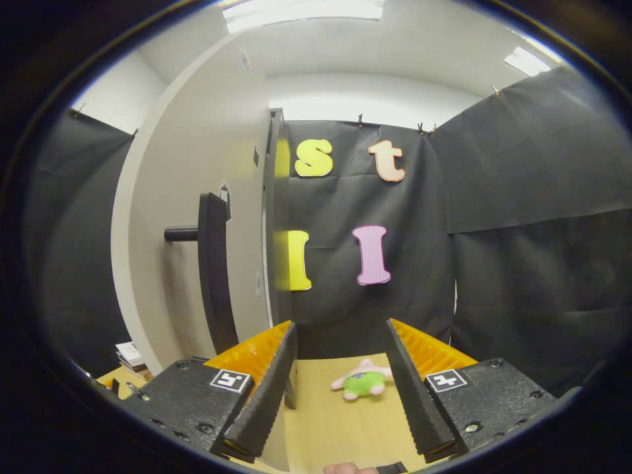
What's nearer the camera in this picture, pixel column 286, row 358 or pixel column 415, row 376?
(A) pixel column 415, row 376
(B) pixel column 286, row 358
(A)
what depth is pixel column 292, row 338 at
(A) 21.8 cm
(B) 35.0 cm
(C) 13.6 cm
(C)
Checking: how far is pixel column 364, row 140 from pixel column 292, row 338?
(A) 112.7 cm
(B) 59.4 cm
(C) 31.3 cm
(A)
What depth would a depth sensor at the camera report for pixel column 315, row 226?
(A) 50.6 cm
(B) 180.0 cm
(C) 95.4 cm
(C)
